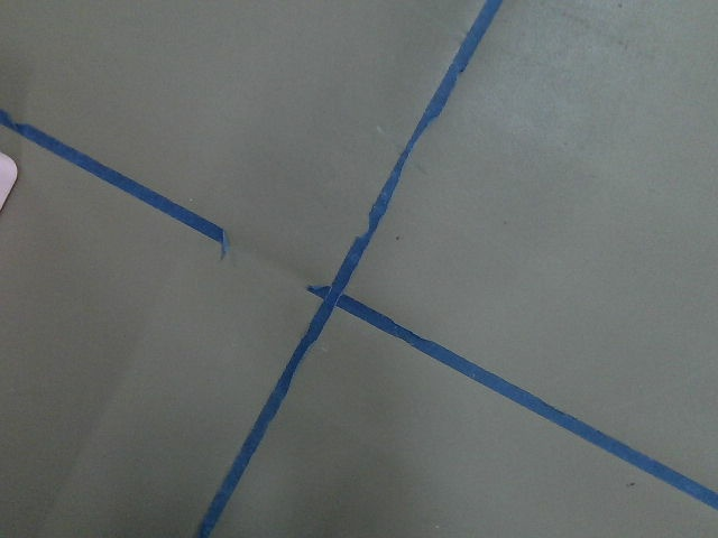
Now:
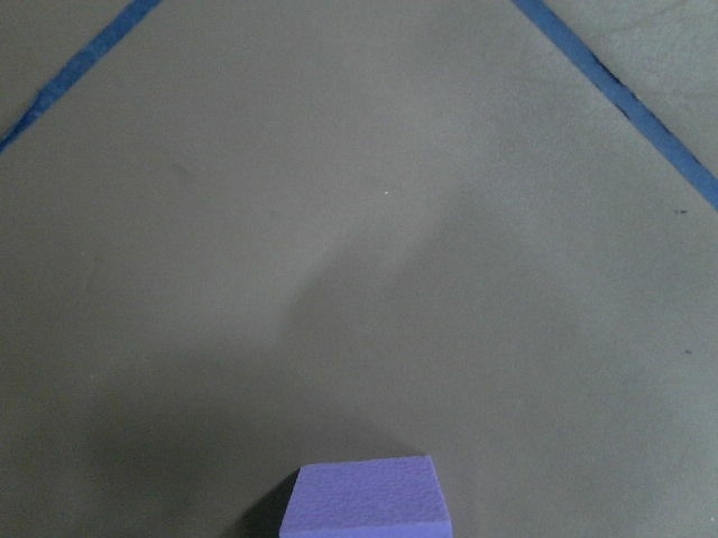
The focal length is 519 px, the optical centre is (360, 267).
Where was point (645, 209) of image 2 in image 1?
[606, 488]
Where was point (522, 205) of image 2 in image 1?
[526, 509]
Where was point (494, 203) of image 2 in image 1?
[507, 512]
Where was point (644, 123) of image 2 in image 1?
[588, 434]
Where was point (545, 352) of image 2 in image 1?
out of view
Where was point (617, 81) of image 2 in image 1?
[562, 412]
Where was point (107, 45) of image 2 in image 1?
[232, 483]
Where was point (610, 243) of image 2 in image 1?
[591, 516]
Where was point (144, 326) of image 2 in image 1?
out of view
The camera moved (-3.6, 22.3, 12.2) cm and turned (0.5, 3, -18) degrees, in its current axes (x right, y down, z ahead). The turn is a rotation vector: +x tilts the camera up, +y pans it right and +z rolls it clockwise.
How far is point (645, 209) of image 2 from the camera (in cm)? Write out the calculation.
Same point in image 1: (606, 488)
Lens distortion: small
Corrected for the turn = (606, 488) rotated by (-0.5, -3, 18) degrees = (496, 549)
Shift in y = 549 - 209 = 340 px
Pixels from centre = 549 - 267 = 282 px
Depth = (focal length * move down - pixels from centre * move ahead) / shift = (519 * 22.3 - 282 * 12.2) / 340 = (11573.7 - 3440.4) / 340 = 8133.3 / 340 = 23.9 cm
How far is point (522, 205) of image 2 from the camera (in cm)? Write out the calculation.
Same point in image 1: (526, 509)
Lens distortion: small
Corrected for the turn = (526, 509) rotated by (-0.5, -3, 18) degrees = (415, 547)
Shift in y = 547 - 205 = 342 px
Pixels from centre = 547 - 267 = 280 px
Depth = (focal length * move down - pixels from centre * move ahead) / shift = (519 * 22.3 - 280 * 12.2) / 342 = (11573.7 - 3416) / 342 = 8157.7 / 342 = 23.9 cm
